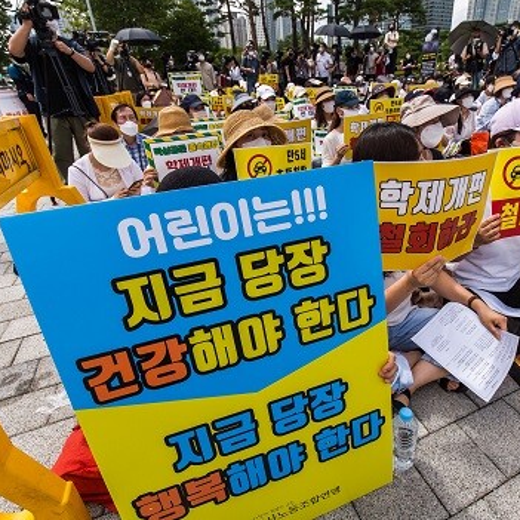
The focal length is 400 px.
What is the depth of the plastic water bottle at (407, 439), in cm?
197.9
